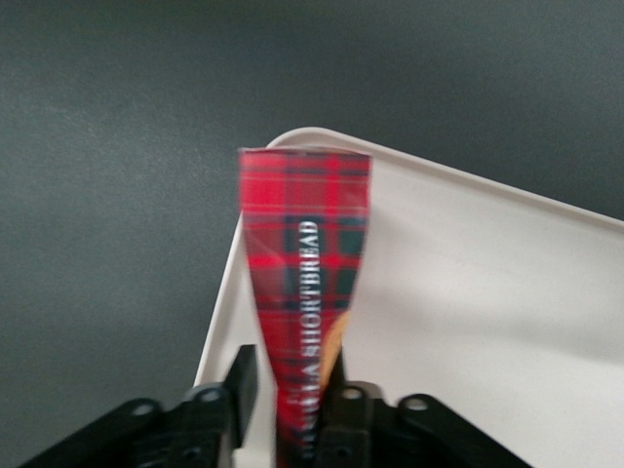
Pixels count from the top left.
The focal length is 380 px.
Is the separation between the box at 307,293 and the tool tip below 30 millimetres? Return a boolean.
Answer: false
